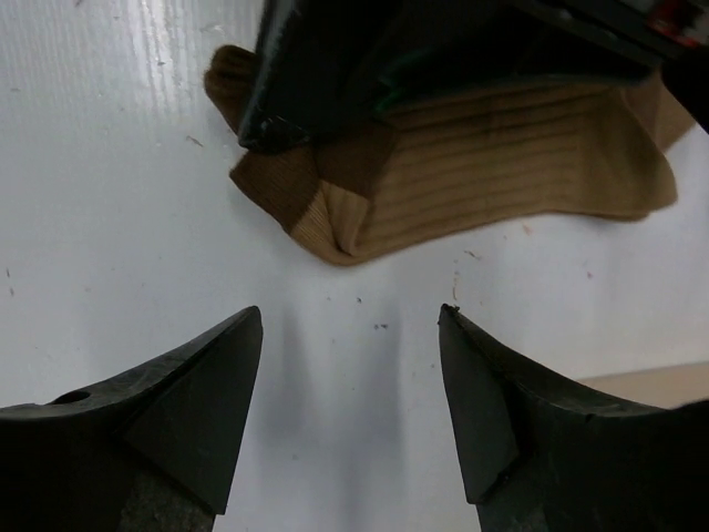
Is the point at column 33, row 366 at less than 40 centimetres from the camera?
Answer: Yes.
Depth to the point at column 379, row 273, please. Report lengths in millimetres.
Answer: It's roughly 191 millimetres from the lens.
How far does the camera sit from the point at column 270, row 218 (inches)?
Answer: Estimated at 7 inches.
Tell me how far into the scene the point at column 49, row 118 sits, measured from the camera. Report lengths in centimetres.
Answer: I'd say 16 centimetres.
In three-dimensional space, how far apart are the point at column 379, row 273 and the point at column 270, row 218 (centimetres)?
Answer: Approximately 5 centimetres.
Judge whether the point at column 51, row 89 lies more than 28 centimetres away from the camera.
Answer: No.
